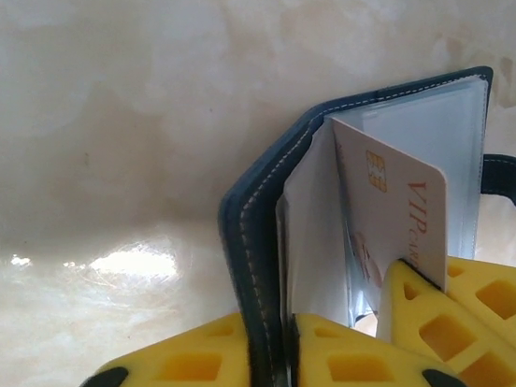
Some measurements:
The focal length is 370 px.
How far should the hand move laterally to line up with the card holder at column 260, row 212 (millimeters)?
Probably 3 mm to the left.
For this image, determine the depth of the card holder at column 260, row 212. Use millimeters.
It's about 73 mm away.
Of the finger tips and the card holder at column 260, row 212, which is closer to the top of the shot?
The card holder at column 260, row 212 is nearer the top of the shot than the finger tips.
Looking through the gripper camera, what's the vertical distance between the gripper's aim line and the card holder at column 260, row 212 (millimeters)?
It's 37 mm up.
